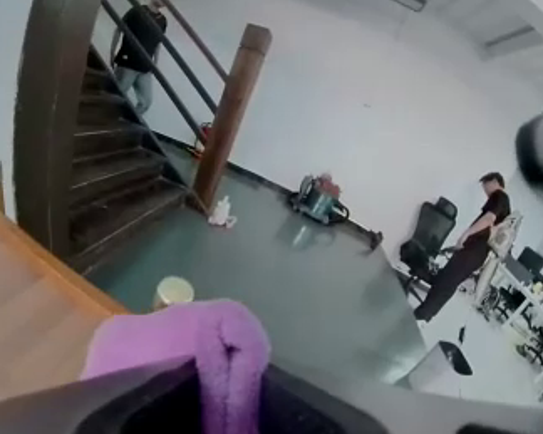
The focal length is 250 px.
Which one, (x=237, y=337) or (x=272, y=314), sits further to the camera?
(x=272, y=314)

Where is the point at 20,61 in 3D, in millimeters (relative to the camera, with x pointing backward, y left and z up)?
(-235, 361, 250)

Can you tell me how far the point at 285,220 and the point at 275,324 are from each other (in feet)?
4.047

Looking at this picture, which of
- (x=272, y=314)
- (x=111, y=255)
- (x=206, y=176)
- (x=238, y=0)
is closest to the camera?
(x=111, y=255)

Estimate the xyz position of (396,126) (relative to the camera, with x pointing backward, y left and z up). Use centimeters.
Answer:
(-263.2, -136.7, 97.8)

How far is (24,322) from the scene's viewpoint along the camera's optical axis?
0.112m

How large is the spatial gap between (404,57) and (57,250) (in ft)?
10.708

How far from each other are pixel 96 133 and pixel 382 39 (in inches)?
111.52

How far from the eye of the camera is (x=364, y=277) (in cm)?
204.7

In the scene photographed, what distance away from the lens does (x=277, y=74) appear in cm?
256.6

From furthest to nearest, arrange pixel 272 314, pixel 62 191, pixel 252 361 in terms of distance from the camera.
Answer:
1. pixel 272 314
2. pixel 62 191
3. pixel 252 361

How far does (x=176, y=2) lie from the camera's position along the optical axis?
2300mm

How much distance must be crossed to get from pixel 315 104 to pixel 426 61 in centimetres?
132.6

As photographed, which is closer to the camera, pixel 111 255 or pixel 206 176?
pixel 111 255

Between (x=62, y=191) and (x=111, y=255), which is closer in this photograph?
(x=62, y=191)

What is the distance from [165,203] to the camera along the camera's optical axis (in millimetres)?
1417

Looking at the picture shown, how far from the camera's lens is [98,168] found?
3.729 feet

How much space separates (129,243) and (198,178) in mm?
719

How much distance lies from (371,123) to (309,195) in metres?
1.048

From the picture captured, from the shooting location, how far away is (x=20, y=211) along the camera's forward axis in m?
0.341

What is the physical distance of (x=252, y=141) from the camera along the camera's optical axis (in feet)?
9.253

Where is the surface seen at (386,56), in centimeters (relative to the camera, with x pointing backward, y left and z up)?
(-241.1, -125.4, 168.5)

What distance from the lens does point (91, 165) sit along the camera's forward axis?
3.706ft
